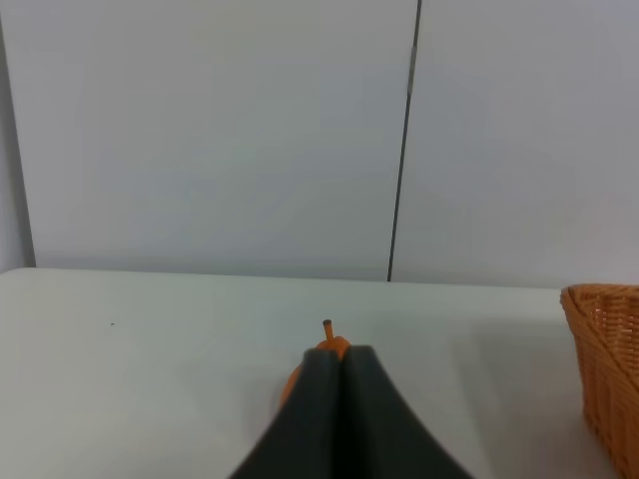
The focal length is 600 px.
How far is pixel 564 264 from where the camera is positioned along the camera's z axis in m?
0.708

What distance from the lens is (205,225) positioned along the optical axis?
68.7cm

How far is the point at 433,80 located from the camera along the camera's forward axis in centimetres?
61.5

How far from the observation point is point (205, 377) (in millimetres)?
507

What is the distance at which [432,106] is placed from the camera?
62.6 cm

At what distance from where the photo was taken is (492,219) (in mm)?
683

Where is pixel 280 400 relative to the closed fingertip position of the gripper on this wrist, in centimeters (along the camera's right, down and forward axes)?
(-3.9, 9.6, 36.0)

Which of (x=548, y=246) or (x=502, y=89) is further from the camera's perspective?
(x=548, y=246)

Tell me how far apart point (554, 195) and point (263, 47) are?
35.0cm

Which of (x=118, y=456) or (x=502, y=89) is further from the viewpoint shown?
(x=502, y=89)

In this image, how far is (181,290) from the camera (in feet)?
2.112

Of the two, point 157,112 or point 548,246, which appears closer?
point 157,112

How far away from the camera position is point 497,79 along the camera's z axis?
0.614m

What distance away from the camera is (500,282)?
0.719 m

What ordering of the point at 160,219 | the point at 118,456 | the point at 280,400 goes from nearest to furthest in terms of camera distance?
the point at 118,456 < the point at 280,400 < the point at 160,219

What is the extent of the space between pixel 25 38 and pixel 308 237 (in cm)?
34.9

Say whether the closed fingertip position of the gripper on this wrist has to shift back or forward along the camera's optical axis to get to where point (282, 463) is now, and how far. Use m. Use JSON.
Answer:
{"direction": "back", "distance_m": 0.043}

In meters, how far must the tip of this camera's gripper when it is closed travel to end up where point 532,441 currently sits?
0.380

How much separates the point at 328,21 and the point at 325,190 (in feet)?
0.573

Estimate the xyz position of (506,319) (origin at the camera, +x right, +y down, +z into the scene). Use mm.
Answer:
(186, 79, 621)

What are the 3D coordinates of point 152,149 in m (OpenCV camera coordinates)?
(-0.183, -0.100, 0.648)

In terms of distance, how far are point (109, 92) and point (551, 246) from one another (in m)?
0.510

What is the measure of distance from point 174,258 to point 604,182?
1.602 ft

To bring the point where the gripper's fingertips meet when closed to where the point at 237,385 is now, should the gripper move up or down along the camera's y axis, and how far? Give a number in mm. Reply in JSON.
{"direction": "down", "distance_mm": 87}

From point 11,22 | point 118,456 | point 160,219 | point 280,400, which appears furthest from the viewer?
point 160,219

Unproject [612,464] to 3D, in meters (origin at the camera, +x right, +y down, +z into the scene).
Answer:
(0.204, 0.157, 0.432)

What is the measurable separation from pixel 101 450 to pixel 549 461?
0.315 metres
